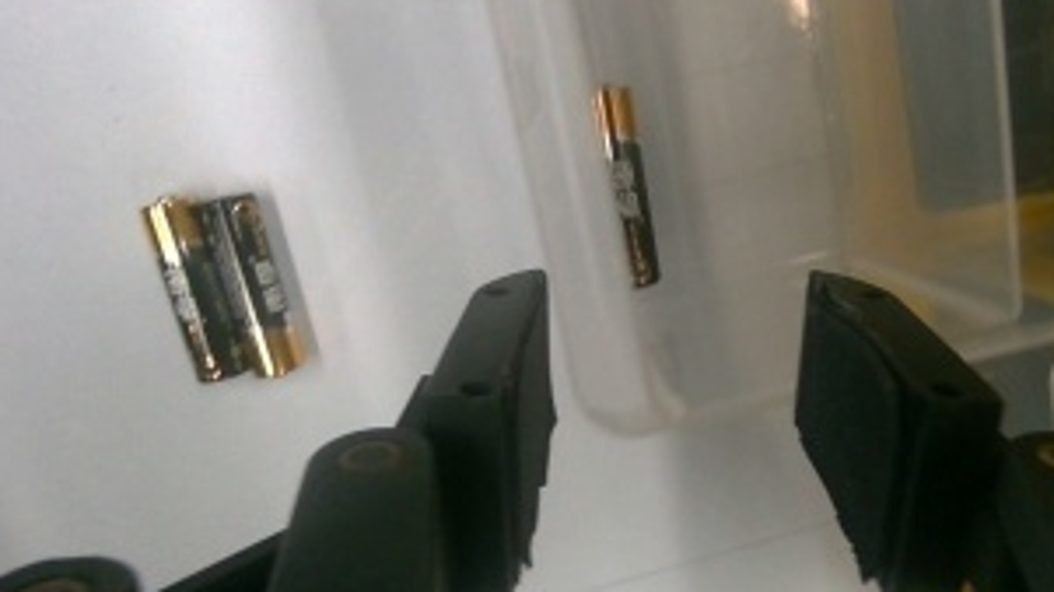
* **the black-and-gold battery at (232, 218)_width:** 1.4 cm.
